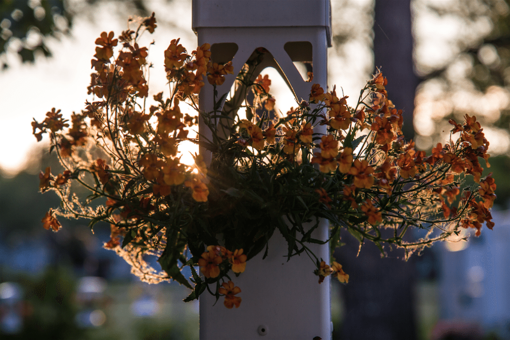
The real-world length of the green leaf at pixel (173, 257) comes to approximately 4.6 centimetres.
The real-world width of the yellow flower at pixel (210, 263) is close to 2.1 centimetres.
